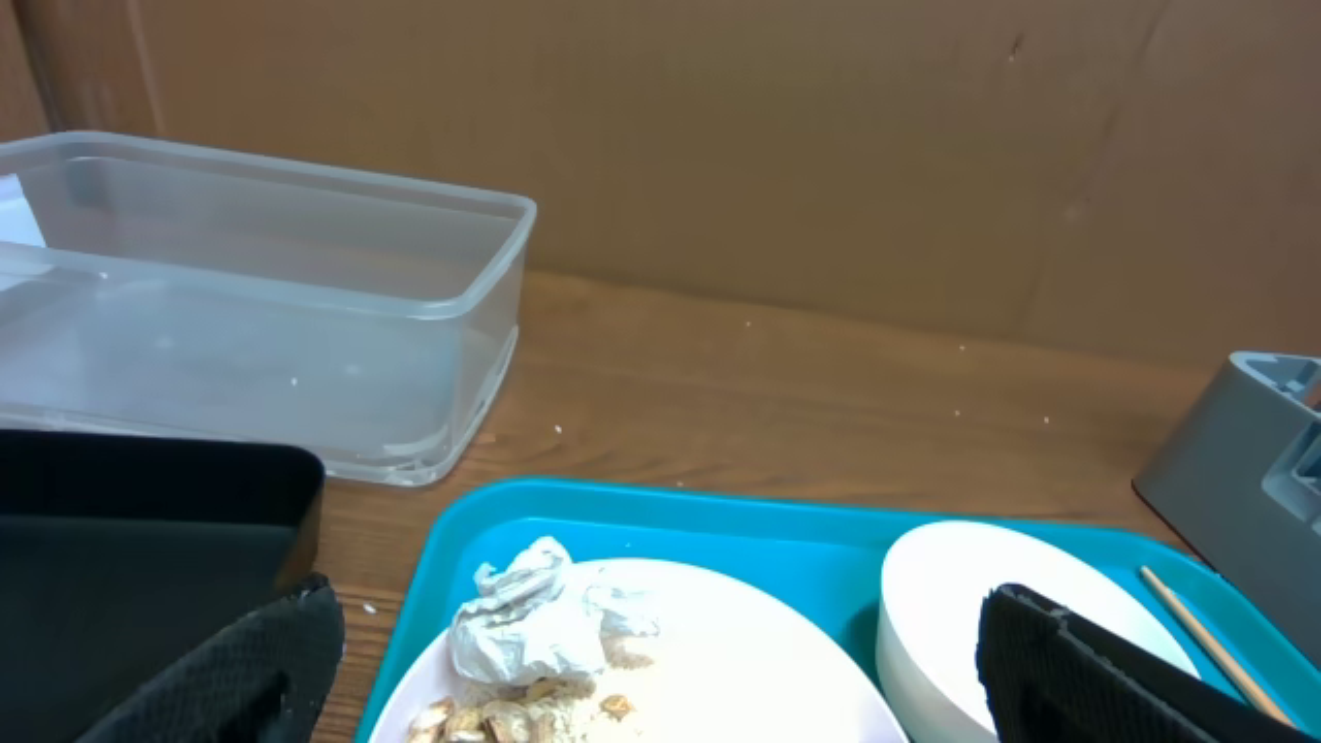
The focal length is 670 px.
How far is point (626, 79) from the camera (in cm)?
52.9
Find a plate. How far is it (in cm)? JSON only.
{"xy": [754, 667], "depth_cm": 27.6}
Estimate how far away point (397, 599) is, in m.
0.29
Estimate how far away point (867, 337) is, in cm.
59.5
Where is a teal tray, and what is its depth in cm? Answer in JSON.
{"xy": [731, 535], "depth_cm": 34.9}
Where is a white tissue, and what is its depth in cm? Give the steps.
Pixel: (529, 630)
Opposite edges: (452, 661), (614, 585)
Apparent span = √((614 − 452)² + (661 − 585)²) = 179 px
Physical span ≈ 6.4 cm
Distance = focal length × physical span ÷ apparent span = 670 × 6.4 ÷ 179 = 24.0 cm
